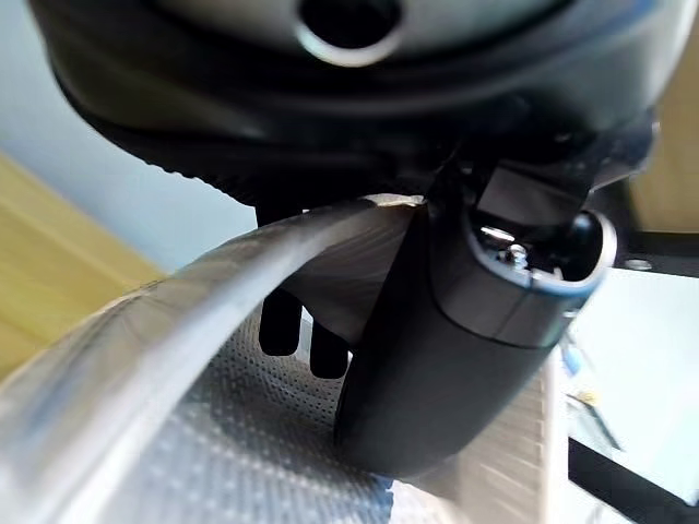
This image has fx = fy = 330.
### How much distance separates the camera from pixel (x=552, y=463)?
0.079 m.

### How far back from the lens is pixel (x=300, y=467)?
0.092 m.

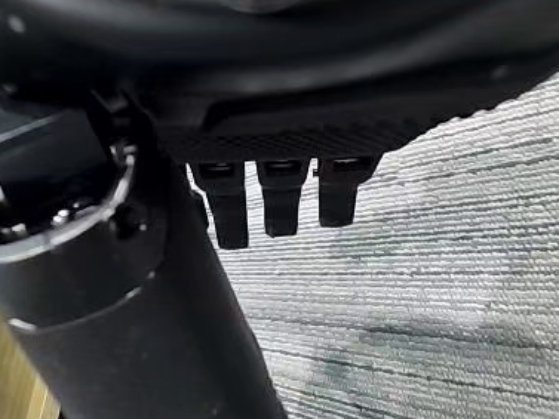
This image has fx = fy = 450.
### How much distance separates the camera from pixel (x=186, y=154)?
0.071 m.

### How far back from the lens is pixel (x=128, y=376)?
0.060 m.

